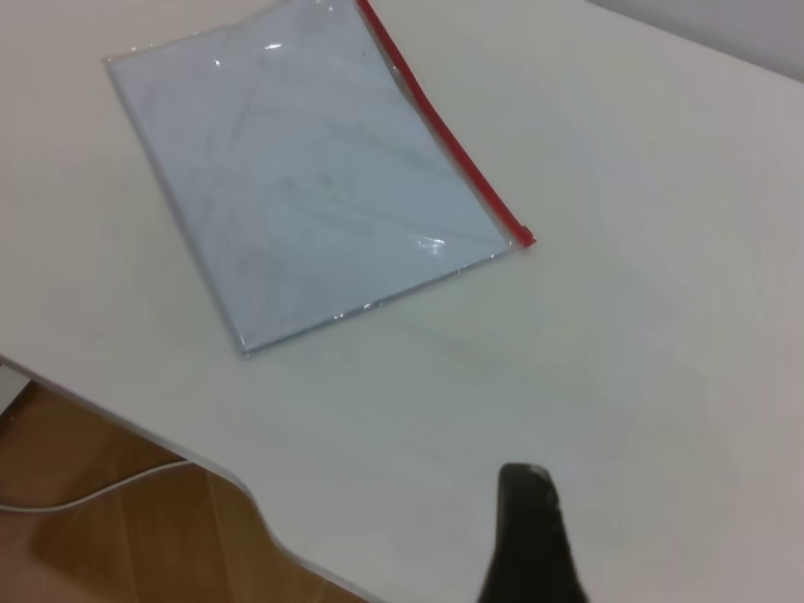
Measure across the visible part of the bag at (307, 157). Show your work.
True span: about 23.8 cm
Endpoints: (175, 219), (426, 102)
Apparent span = sqrt((426 - 175)^2 + (219 - 102)^2) = 277 px
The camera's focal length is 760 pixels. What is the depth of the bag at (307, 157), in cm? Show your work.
Depth = focal length * true span / apparent span = 760 * 23.8 / 277 = 65.3 cm
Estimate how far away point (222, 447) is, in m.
0.49
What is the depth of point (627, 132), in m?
0.67
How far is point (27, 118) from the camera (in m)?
0.63
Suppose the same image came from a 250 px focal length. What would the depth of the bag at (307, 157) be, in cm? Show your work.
Depth = focal length * true span / apparent span = 250 * 23.8 / 277 = 21.5 cm
